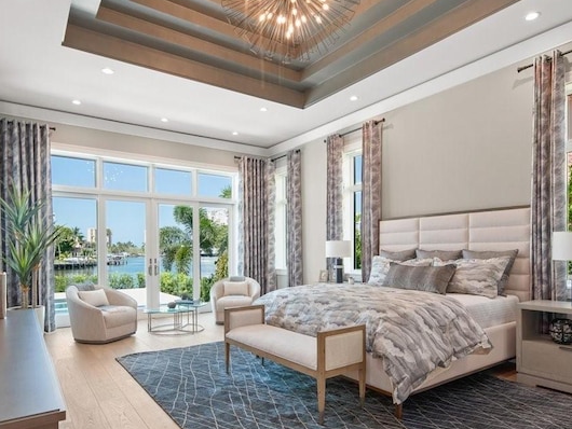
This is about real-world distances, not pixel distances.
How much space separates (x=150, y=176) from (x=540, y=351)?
603 centimetres

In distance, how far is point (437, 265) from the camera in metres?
4.45

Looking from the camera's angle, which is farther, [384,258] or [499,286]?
[384,258]

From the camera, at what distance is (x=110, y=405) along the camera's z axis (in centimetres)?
327

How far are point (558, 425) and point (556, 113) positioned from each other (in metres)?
2.67

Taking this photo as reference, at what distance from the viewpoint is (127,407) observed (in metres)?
3.23

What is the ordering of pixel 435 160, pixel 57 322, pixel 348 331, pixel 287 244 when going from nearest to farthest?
pixel 348 331
pixel 435 160
pixel 57 322
pixel 287 244

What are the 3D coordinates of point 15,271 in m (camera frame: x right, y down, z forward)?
(-3.47, 0.72, 5.47)

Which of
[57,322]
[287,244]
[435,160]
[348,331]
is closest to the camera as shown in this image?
[348,331]

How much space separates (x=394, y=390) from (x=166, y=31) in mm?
4107

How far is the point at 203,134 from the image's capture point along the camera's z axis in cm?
736

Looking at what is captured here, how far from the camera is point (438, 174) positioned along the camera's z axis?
16.6 ft

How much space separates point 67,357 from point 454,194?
184 inches

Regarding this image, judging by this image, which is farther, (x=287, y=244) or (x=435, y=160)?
(x=287, y=244)

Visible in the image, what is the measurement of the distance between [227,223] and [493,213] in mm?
4981

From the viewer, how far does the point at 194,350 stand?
15.8ft

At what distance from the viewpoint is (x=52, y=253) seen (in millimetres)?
5915

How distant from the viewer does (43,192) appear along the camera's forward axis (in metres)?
5.88

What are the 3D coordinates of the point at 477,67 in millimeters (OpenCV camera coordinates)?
(2134, -1642, 4561)

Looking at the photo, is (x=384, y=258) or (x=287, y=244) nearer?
(x=384, y=258)

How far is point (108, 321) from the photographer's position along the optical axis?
518 cm

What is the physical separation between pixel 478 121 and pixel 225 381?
12.4 ft

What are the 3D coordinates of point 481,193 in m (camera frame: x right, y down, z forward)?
(2.16, -0.23, 4.58)
